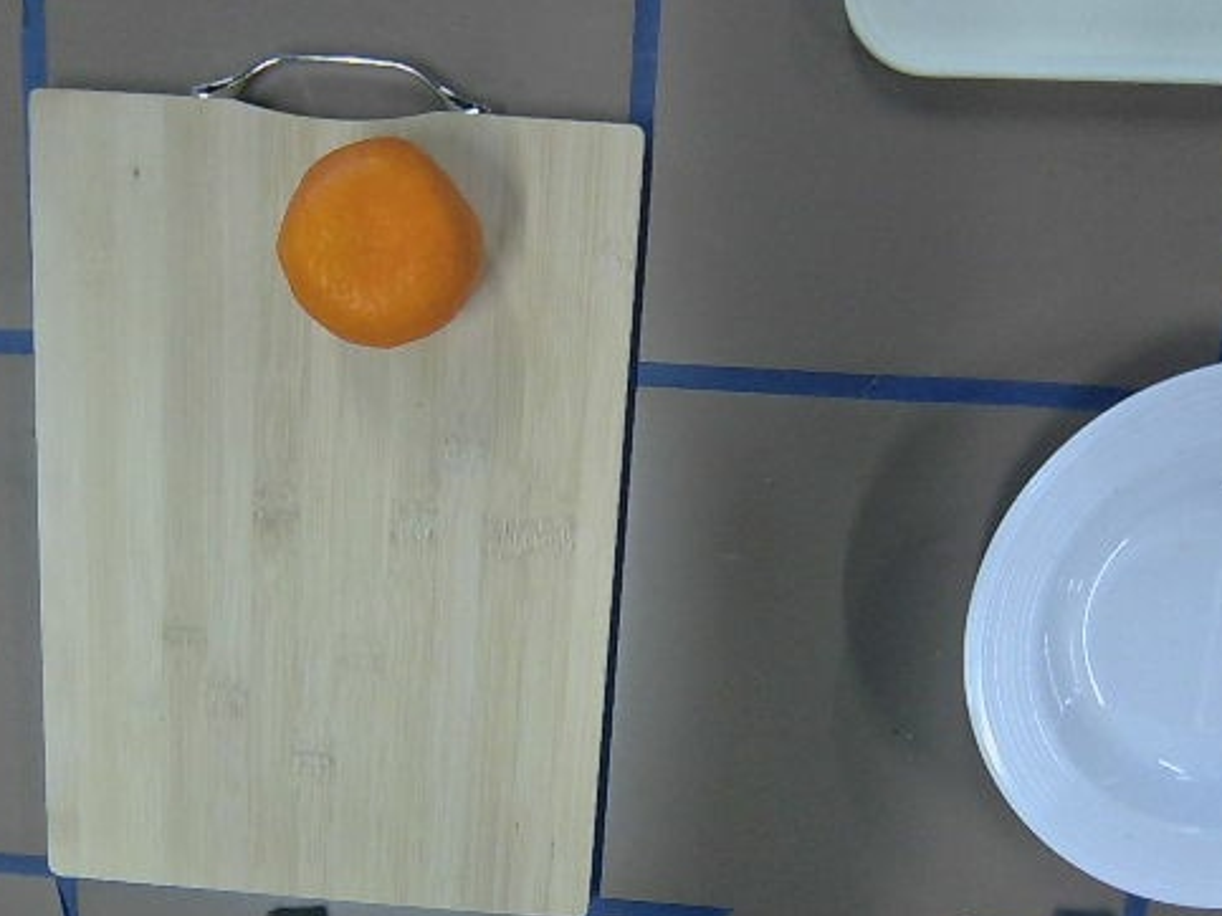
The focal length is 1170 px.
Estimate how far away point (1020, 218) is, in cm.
46.1
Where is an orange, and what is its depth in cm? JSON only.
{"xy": [378, 249], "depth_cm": 39.8}
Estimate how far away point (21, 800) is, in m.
0.54
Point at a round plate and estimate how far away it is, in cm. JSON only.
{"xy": [1175, 616], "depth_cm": 48.4}
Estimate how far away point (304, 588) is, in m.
0.49
